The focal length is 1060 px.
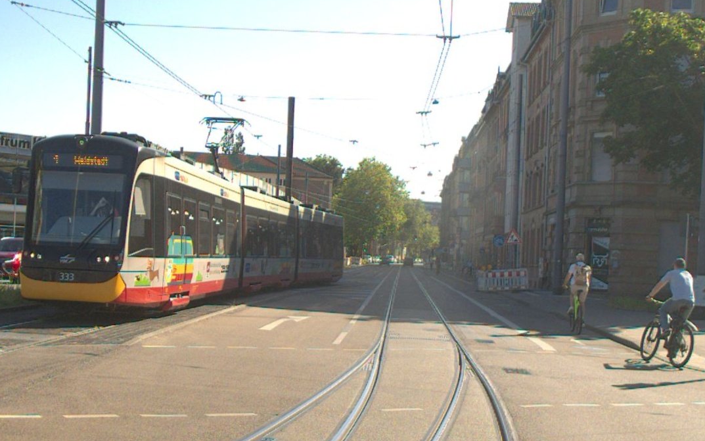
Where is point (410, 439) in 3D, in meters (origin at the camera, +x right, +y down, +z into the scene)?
(0.53, 1.89, 9.63)

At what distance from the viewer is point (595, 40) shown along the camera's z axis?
4852 centimetres

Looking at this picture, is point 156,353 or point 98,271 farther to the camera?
point 98,271

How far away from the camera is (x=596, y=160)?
48.4 m

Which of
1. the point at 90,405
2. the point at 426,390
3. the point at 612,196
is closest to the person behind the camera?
the point at 90,405

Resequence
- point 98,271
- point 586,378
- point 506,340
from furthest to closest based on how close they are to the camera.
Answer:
1. point 506,340
2. point 98,271
3. point 586,378

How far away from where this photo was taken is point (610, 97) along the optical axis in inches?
1667

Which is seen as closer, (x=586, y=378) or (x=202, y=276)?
(x=586, y=378)

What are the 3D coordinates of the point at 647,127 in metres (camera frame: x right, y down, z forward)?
(10.31, -3.09, 38.02)

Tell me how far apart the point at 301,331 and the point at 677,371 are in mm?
7627

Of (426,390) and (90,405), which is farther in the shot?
(426,390)

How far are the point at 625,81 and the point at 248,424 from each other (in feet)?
99.7

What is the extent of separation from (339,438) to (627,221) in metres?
39.6

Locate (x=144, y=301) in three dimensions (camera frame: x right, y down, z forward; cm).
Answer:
(-402, 150, 2033)

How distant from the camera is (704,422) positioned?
11.6 m

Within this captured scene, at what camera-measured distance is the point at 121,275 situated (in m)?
19.5

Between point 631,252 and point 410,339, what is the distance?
27812 millimetres

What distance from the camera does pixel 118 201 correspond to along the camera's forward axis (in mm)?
21469

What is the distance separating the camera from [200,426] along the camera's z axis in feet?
32.4

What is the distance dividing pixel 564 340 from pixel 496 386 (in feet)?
34.0

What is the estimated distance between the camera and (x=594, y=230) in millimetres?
47994

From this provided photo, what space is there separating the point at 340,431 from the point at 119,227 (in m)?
11.2

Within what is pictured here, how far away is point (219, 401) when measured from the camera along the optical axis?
1129 centimetres
